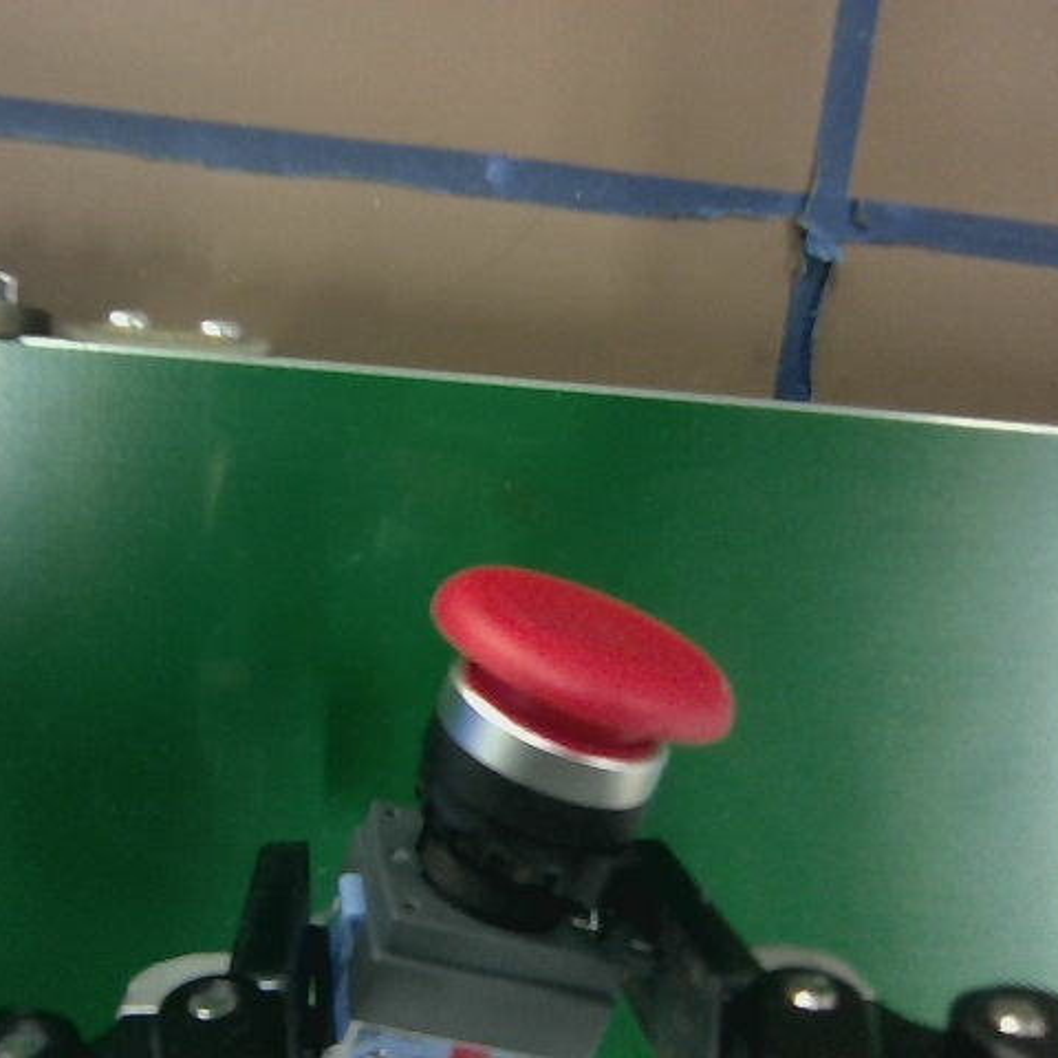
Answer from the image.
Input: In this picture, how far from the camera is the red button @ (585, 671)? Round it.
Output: about 14 cm
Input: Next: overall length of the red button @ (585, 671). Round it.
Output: about 5 cm
